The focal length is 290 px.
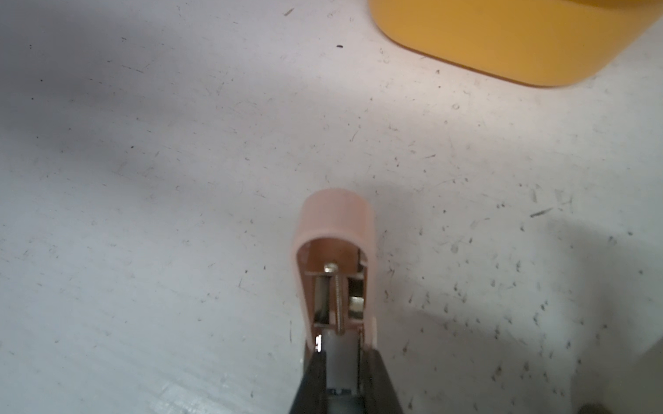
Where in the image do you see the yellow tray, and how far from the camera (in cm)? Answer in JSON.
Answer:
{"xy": [495, 29], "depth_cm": 13.2}

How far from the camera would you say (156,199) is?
0.522ft

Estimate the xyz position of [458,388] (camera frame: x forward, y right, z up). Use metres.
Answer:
(0.118, 0.051, -0.068)

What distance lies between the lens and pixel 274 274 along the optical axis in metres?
0.140

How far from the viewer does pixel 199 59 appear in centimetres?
18.9

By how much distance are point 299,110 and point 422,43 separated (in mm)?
78

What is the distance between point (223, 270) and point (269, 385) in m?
0.051

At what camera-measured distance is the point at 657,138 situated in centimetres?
14.2

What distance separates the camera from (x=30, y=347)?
14.1 centimetres

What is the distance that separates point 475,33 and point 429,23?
2.3 cm

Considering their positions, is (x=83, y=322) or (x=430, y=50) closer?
(x=83, y=322)

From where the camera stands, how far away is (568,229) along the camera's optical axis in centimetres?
13.3

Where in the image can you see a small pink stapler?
(336,251)

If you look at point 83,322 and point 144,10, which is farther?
point 144,10

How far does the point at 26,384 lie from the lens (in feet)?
0.447

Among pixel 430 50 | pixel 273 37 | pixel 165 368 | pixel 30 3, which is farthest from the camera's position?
pixel 30 3

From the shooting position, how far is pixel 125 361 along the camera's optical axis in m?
0.135

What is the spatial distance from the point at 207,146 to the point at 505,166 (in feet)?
0.523

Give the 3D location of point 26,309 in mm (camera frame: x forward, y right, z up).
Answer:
(147, -143, -45)
